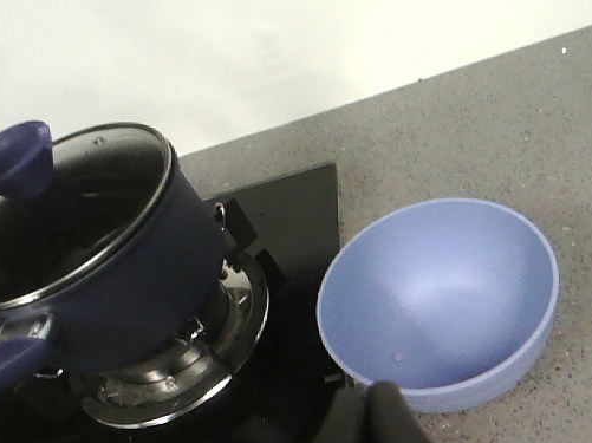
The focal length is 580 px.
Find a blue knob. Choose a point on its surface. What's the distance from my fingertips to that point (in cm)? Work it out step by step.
Where the fingertips would meet: pixel (371, 428), depth ≈ 11.7 cm
Blue knob: pixel (19, 152), depth ≈ 36.3 cm
Forward = object depth - fingertip depth = 36.3 - 11.7 = 24.6 cm
Right of the fingertips ≈ -21.8 cm
Down from the fingertips ≈ -10.5 cm
Distance = √(forward² + right² + down²) = √(24.6² + (-21.8)² + (-10.5)²) = 34.5 cm
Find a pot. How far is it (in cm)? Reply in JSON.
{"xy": [116, 294], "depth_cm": 35.5}
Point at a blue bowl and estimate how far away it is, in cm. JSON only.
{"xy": [442, 301], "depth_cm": 41.9}
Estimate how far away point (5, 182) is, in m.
0.354
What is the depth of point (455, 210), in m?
0.397
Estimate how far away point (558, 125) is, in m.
0.523
